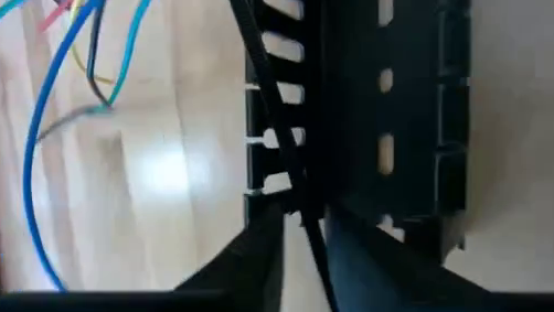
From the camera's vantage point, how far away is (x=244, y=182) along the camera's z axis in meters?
0.178

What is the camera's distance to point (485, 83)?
0.405 ft

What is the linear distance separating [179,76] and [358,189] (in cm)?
11.4

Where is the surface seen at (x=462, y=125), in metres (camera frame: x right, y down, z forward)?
(0.063, -0.011, 0.122)

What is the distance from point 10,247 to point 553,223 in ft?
1.255

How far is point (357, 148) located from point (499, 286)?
2.79 inches

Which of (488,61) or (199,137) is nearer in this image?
(488,61)

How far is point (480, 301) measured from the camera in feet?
0.132

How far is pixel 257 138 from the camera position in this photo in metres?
0.117

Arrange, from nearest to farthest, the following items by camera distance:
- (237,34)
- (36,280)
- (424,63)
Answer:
(424,63)
(237,34)
(36,280)

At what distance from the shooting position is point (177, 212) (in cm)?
20.3

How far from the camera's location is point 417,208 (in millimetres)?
118

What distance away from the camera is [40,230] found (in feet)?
0.917

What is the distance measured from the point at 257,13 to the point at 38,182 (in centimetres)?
25.0

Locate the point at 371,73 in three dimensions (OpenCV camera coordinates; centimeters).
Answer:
(3.4, -3.0, 13.0)

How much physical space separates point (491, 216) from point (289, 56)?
0.098 meters

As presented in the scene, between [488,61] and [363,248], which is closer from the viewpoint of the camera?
[363,248]

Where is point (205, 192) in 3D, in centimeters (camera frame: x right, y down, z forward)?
(-3.8, 1.9, 19.1)

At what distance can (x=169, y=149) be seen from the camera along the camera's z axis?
0.201m

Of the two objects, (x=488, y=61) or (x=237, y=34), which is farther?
(x=237, y=34)

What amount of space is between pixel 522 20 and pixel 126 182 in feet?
0.700

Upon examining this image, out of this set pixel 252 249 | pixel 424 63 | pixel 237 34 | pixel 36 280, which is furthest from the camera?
pixel 36 280

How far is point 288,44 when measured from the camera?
0.148 meters
